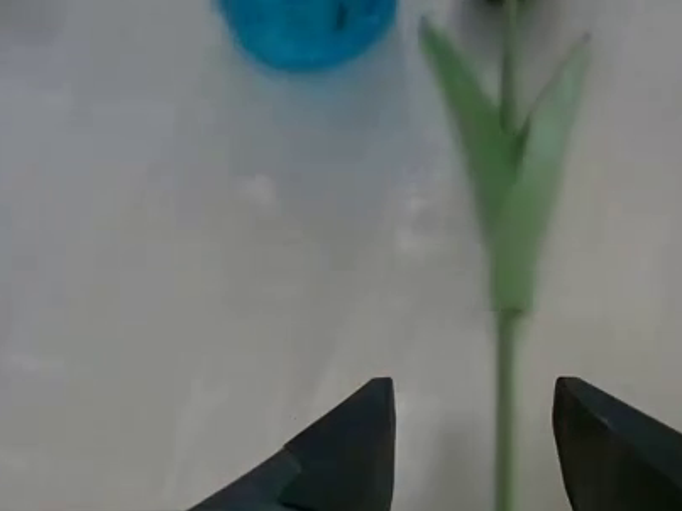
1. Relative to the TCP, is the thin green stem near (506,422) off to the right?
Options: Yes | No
Yes
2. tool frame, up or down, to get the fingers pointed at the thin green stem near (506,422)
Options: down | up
down
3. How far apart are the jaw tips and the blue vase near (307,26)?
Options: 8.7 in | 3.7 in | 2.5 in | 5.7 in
5.7 in
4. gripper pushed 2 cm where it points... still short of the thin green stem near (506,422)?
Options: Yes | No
Yes
